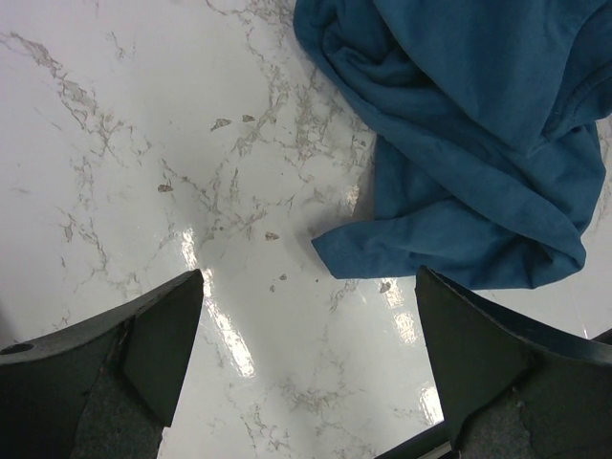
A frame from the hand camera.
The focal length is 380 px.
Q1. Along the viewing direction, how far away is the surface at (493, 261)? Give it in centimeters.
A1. 28.5 centimeters.

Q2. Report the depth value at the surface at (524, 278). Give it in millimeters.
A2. 271 millimeters.

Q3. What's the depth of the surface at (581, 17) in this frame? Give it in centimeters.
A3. 19.3 centimeters.

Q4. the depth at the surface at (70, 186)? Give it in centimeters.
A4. 25.9 centimeters.

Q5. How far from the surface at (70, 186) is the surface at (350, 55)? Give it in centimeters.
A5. 21.6 centimeters.

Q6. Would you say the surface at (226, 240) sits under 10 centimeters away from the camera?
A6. No.

